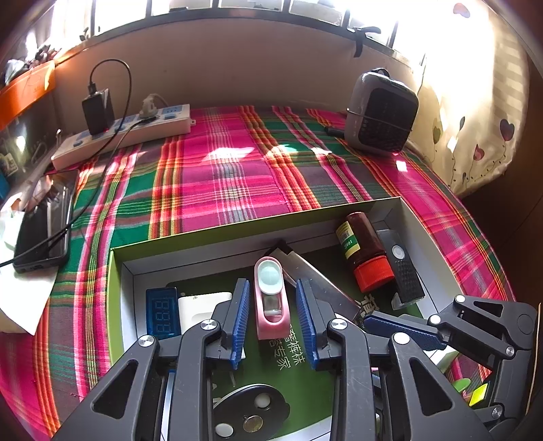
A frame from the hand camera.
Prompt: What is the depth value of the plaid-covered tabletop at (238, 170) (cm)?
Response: approx. 21.6 cm

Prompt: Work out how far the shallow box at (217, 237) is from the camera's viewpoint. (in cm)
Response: approx. 12.9 cm

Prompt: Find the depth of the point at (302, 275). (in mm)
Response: approx. 136 mm

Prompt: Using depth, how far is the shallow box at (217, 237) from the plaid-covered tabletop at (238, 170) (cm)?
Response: approx. 11.2 cm

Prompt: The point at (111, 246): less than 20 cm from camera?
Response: yes

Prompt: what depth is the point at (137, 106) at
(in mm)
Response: approx. 315 mm

